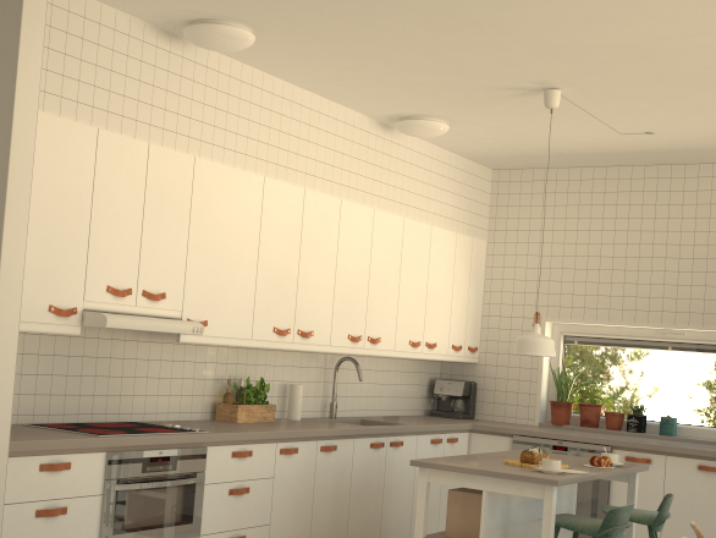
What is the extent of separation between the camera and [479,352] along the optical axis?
8500 mm

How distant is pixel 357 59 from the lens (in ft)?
18.6

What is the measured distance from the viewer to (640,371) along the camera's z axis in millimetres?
8012

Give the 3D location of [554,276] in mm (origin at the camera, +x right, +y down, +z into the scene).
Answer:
(1485, 62, 8258)

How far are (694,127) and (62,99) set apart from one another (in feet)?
12.6

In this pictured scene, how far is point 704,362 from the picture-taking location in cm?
778

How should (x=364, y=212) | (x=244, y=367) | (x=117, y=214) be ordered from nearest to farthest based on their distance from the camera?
(x=117, y=214)
(x=244, y=367)
(x=364, y=212)

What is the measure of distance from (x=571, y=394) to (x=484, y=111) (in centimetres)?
265

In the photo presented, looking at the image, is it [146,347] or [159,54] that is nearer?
[159,54]

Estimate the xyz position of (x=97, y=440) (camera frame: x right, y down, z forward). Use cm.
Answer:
(-113, 75, 466)

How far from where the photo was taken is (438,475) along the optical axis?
17.9ft

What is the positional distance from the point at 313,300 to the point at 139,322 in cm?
167

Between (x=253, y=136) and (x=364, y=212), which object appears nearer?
(x=253, y=136)

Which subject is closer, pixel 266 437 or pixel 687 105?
pixel 266 437

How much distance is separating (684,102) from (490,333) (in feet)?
9.52

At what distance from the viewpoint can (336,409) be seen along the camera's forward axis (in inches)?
283

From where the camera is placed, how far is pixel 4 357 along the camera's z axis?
4.20 meters

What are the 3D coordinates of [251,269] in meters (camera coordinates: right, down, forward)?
(-0.59, 0.00, 5.98)

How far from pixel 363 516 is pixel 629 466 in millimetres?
1643

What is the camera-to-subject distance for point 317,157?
6527mm

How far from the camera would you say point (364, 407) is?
303 inches

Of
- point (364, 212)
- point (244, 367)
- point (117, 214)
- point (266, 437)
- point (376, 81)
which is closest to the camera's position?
point (117, 214)

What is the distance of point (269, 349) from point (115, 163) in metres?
1.99
